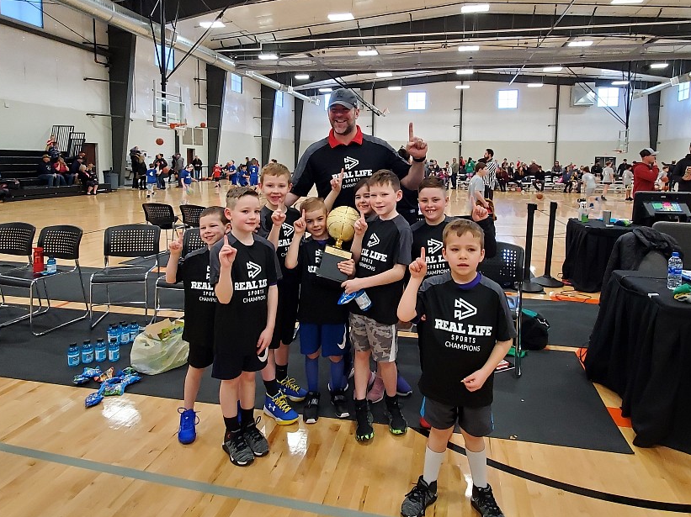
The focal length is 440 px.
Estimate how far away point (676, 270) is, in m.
3.102
